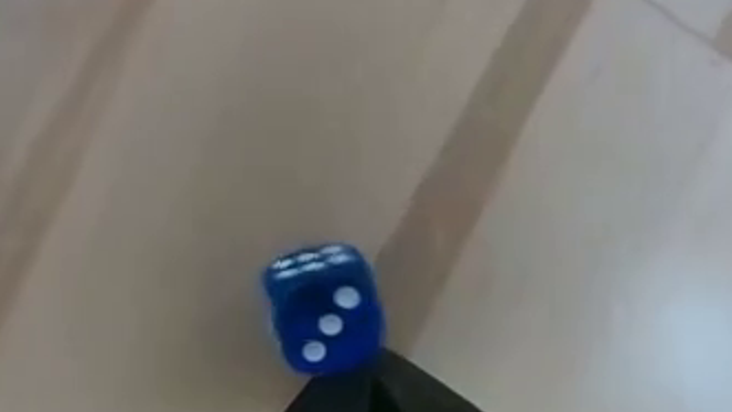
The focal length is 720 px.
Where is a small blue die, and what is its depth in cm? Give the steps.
Position in the image: (340, 353)
Endpoints: (312, 247), (338, 370)
Apparent span = √((338 − 312)² + (370 − 247)²) = 126 px
True span ≈ 1.7 cm
Depth = focal length × true span ÷ apparent span = 720 × 1.7 ÷ 126 = 9.7 cm
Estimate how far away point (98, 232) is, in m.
0.097
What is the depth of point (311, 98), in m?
0.096
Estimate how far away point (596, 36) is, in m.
0.098
